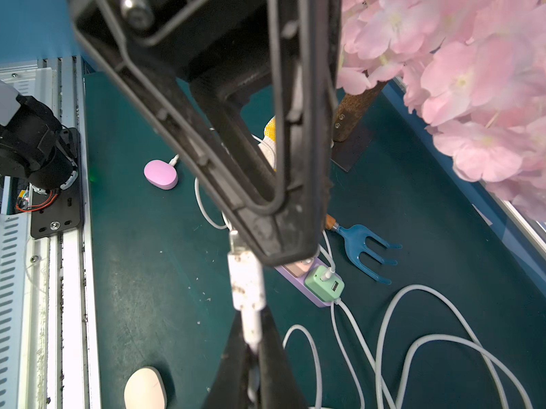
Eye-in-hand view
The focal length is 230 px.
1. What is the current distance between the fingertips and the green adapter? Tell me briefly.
approx 25.2 cm
